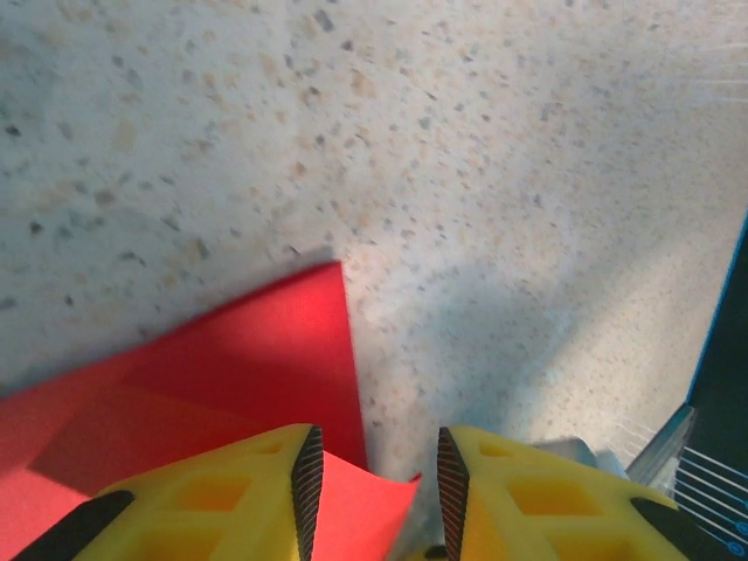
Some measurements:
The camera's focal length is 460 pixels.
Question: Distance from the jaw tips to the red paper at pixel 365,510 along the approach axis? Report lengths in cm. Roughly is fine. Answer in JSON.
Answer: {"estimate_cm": 4}

